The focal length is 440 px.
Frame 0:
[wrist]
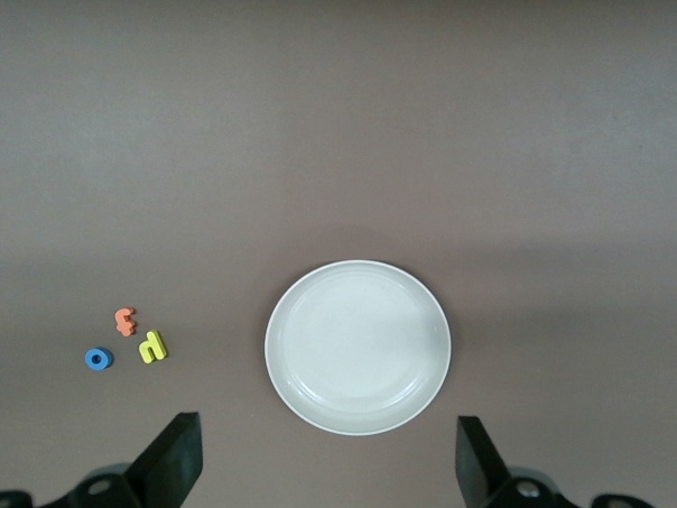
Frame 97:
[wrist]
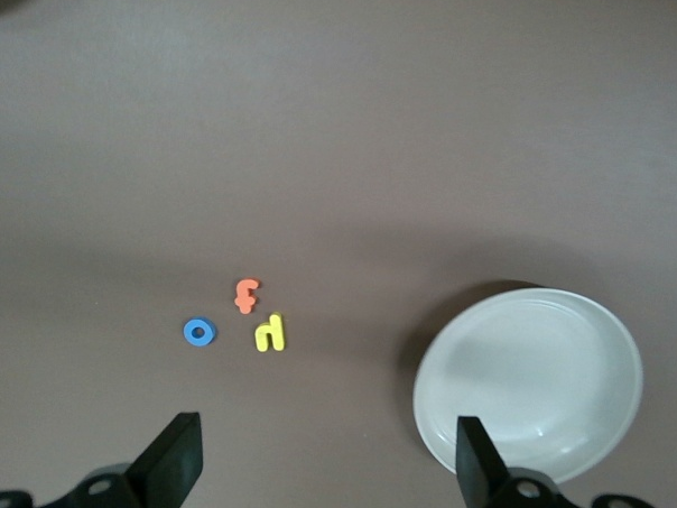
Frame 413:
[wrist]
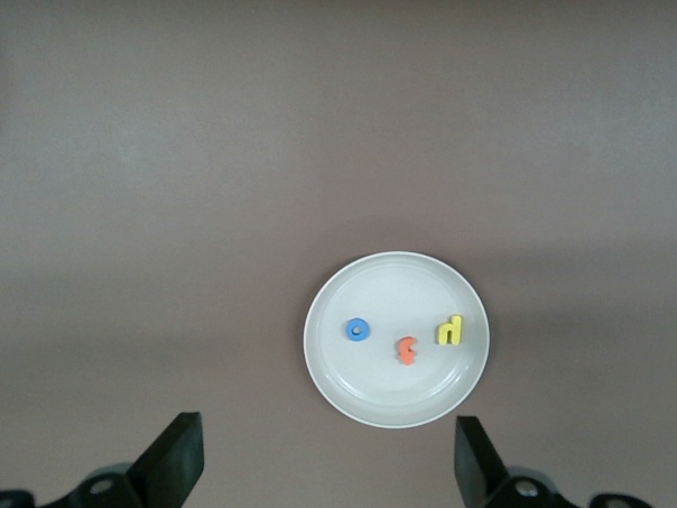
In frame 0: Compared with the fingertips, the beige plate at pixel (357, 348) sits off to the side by 0.009 m to the right.
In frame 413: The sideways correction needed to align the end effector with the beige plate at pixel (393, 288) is 0.048 m to the right.
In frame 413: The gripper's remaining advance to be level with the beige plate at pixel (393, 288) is 0.309 m.
